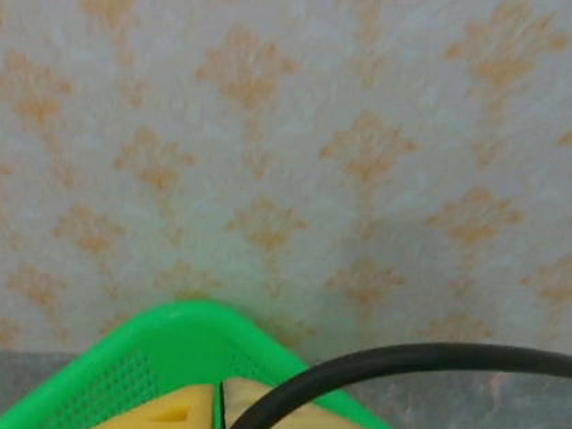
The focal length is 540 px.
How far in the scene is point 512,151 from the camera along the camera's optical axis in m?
0.35

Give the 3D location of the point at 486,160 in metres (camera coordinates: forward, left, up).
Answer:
(0.354, -0.124, 0.034)

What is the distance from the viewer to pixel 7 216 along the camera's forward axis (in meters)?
0.41

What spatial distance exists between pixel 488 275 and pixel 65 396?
1.065ft

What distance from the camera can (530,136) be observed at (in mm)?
341

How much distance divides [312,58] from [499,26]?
0.324 feet

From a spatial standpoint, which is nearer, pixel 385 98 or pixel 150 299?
pixel 385 98

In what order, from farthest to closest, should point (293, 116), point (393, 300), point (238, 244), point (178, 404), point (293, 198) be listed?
point (393, 300), point (238, 244), point (293, 198), point (293, 116), point (178, 404)

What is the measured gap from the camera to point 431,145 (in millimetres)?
348

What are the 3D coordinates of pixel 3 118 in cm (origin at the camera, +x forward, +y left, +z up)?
(34.6, 19.2, 6.5)

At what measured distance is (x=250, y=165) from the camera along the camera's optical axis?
0.36 metres

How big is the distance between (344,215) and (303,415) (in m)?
0.32

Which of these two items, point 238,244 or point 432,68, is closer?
point 432,68

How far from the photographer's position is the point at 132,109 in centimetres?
33.9

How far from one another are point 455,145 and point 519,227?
0.09 m

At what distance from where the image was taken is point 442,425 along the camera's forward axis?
0.44m

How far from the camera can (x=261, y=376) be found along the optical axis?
1.306ft

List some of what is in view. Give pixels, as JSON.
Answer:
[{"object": "thin black wire", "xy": [448, 354]}]
